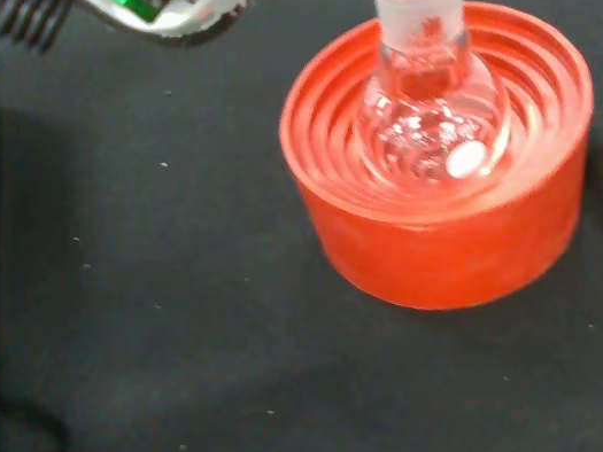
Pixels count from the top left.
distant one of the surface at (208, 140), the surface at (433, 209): surface at (208, 140)
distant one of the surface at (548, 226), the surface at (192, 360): surface at (192, 360)
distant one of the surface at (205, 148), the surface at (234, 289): surface at (205, 148)
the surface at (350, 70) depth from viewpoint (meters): 0.239
